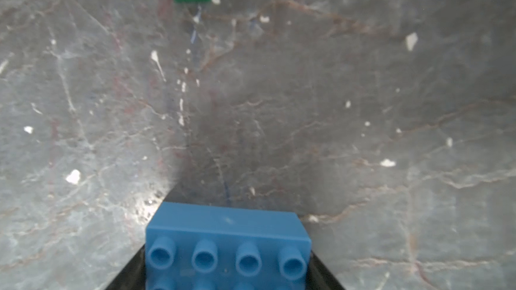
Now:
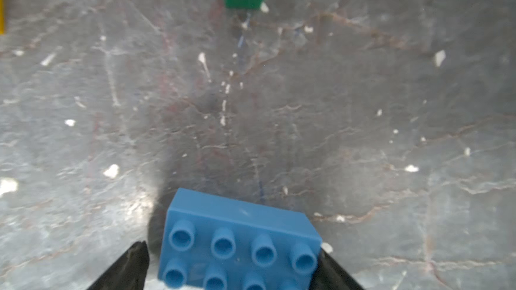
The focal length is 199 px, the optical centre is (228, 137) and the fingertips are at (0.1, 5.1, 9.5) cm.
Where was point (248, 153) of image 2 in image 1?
[210, 154]
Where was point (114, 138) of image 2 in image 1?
[73, 143]
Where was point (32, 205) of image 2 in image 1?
out of view
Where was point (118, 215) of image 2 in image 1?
[84, 221]
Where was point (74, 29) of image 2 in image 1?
[24, 34]
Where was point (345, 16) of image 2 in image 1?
[303, 2]
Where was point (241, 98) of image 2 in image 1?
[199, 96]
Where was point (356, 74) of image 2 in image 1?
[319, 64]
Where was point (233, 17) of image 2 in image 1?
[183, 12]
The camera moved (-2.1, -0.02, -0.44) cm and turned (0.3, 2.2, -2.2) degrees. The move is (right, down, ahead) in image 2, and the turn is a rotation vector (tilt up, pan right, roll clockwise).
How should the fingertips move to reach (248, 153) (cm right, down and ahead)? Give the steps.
In image 1: (210, 154)
Lens distortion: small
With the camera's turn undone = (210, 154) rotated by (-0.3, -2.2, 2.2) degrees = (202, 154)
Shift in x = 202 - 248 = -46 px
Pixels from centre = 202 - 228 = -26 px
Depth = (focal length × move right - pixels from centre × move ahead) / shift = (199 × (-2.1) - (-26) × (-0.44)) / (-46) = (-417.9 - 11.44) / (-46) = -429.34 / (-46) = 9.3 cm
Right of the camera = (x - centre x) × depth / focal length = (248 - 228) × 9.3 / 199 = 0.9 cm
Down from the camera = (y - centre y) × depth / focal length = (153 - 137) × 9.3 / 199 = 0.7 cm
Offset = (right, down, depth) - fingertips = (0.9, 0.7, 9.3) - (0.1, 5.1, 9.5) = (0.8, -4.4, -0.2) cm
Between the fingers? no
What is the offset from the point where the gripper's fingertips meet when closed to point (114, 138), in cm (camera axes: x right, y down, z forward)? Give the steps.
In image 1: (73, 143)
Lens distortion: small
With the camera's turn undone = (73, 143) rotated by (-0.3, -2.2, 2.2) degrees = (60, 138)
Shift in x = 60 - 114 = -54 px
Pixels from centre = 60 - 228 = -168 px
Depth = (focal length × move right - pixels from centre × move ahead) / shift = (199 × (-2.1) - (-168) × (-0.44)) / (-54) = (-417.9 - 73.92) / (-54) = -491.82 / (-54) = 9.1 cm
Right of the camera = (x - centre x) × depth / focal length = (114 - 228) × 9.1 / 199 = -5.2 cm
Down from the camera = (y - centre y) × depth / focal length = (138 - 137) × 9.1 / 199 = 0.0 cm
Offset = (right, down, depth) - fingertips = (-5.2, 0.0, 9.1) - (0.1, 5.1, 9.5) = (-5.3, -5.1, -0.4) cm
Between the fingers? no
